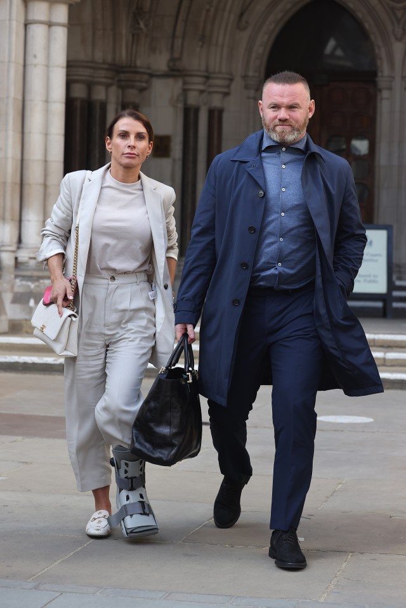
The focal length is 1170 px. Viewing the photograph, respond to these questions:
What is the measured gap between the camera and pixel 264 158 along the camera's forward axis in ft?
16.0

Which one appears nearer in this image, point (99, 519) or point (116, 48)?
point (99, 519)

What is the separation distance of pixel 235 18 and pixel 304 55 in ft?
4.02

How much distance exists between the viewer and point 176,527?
17.0ft

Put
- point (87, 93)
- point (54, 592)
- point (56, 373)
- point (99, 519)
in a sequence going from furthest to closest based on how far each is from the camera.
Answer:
point (87, 93)
point (56, 373)
point (99, 519)
point (54, 592)

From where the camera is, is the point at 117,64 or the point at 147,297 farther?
the point at 117,64

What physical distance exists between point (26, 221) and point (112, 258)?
805 cm

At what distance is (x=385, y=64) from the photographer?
17.4 meters

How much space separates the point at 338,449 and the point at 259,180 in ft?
9.85

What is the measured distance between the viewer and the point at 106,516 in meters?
5.04

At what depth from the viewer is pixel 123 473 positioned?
4945mm

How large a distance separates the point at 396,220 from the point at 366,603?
45.5 ft

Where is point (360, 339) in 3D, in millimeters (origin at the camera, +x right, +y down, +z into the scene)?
(639, 143, 4746)

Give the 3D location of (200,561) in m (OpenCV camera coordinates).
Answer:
(-0.01, 1.01, 4.59)

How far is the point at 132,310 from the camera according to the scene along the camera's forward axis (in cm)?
500

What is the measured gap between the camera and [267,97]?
15.7 feet

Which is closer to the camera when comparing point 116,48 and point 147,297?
point 147,297

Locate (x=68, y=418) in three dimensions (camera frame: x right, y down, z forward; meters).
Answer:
(-0.59, 0.50, 5.11)

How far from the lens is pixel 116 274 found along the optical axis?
5039mm

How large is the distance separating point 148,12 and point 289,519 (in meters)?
13.4

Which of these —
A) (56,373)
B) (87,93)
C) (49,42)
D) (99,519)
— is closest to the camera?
(99,519)

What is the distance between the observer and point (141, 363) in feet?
16.3

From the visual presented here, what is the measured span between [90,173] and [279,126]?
87cm
